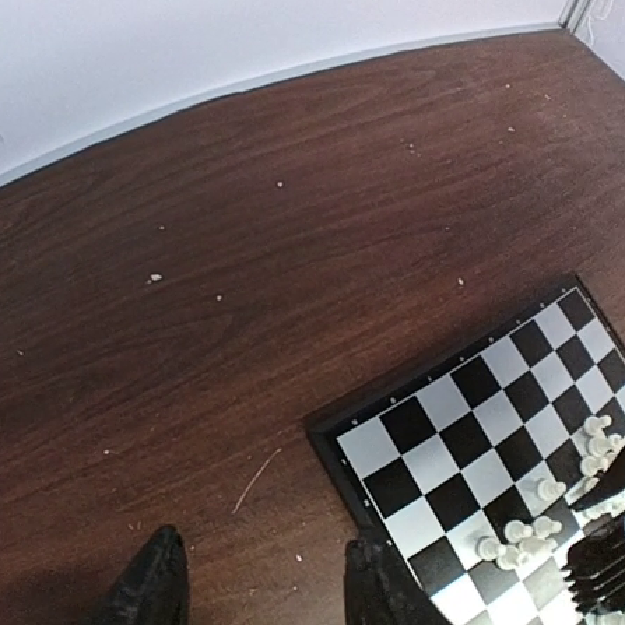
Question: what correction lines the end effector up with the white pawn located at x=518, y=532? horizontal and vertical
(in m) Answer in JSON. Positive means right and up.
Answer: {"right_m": 0.174, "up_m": -0.166}

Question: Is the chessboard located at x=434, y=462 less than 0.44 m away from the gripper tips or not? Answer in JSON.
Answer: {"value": true}

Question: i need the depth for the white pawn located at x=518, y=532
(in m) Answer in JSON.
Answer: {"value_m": 0.266}

